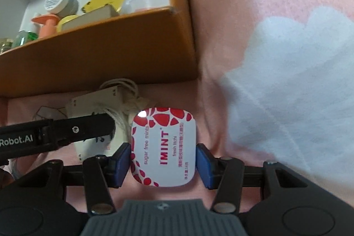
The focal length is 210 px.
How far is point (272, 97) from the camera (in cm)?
9.4
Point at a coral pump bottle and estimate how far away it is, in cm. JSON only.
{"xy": [46, 23], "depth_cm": 23.6}
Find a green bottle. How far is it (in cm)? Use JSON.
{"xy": [23, 37], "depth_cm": 22.1}
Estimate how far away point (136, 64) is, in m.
0.156
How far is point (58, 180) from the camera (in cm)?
6.9
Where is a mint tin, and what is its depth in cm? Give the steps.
Position in the image: (163, 148)
Endpoints: (162, 187), (165, 107)
Apparent size = √((165 − 162)² + (187 − 107)²) = 80 px
True size ≈ 5.2 cm
Distance = focal length × true size ÷ apparent size = 210 × 5.2 ÷ 80 = 13.7 cm
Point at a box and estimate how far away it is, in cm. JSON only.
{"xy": [100, 44], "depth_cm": 12.1}
